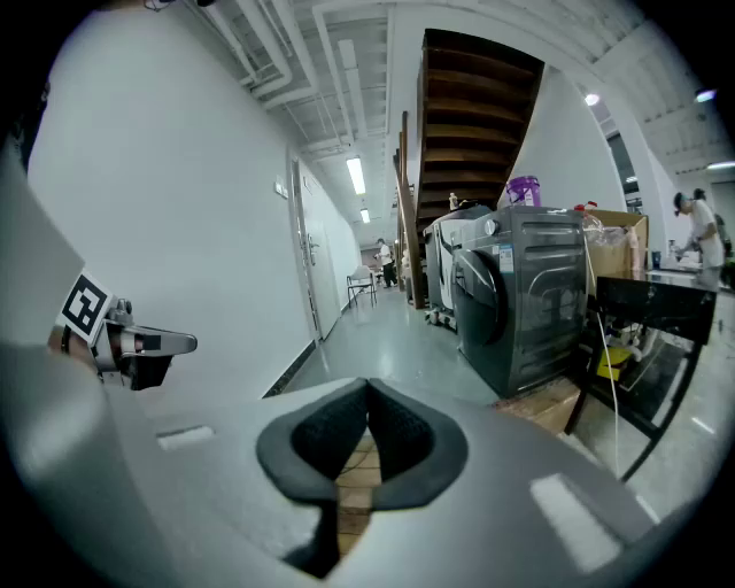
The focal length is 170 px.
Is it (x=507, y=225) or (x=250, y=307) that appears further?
(x=250, y=307)

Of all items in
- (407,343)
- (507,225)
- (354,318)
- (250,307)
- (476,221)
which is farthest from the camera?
(354,318)

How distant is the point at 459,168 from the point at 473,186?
372 mm

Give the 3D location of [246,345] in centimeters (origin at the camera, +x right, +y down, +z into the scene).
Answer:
(-65.3, 26.8, 80.0)

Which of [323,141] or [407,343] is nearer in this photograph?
[407,343]

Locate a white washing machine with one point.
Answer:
(450, 256)

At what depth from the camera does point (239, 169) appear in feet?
2.533

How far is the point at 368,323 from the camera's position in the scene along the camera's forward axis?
226.9cm

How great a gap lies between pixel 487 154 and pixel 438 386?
2446 mm

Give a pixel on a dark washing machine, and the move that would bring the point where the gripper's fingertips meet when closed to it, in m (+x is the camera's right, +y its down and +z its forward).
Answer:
(523, 300), offset (0.593, -0.033, 0.424)

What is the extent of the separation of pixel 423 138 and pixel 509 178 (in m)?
1.313

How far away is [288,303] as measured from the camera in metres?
1.324

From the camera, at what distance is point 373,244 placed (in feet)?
14.138

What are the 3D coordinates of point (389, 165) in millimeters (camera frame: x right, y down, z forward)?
(388, -2348, 2717)

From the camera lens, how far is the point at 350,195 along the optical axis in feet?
11.948

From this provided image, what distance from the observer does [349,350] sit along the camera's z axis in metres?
1.536

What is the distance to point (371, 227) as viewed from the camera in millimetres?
4233

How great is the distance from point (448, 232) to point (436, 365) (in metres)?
1.047

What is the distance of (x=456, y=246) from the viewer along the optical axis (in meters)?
0.991
